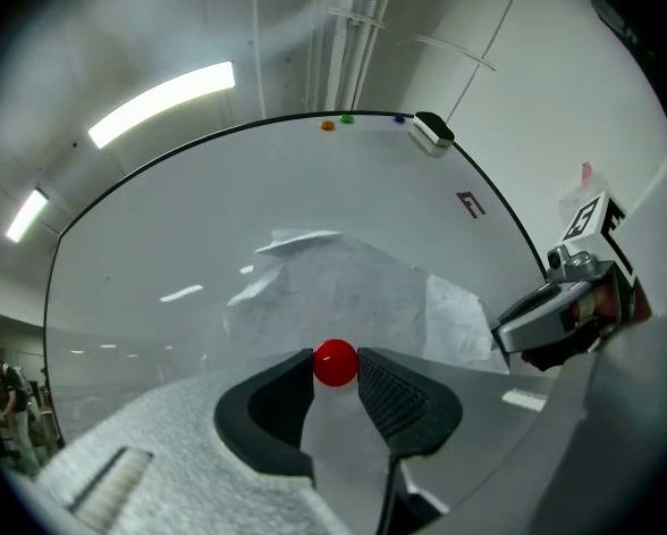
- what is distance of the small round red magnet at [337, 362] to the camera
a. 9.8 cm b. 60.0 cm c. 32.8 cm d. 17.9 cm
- a. 9.8 cm
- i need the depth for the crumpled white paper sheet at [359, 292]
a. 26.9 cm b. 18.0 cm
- b. 18.0 cm
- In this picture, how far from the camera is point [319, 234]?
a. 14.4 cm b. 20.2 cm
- b. 20.2 cm
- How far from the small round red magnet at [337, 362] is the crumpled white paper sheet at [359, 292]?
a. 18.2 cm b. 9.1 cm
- b. 9.1 cm
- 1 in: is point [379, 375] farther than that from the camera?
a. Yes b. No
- a. Yes
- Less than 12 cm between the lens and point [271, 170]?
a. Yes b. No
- b. No
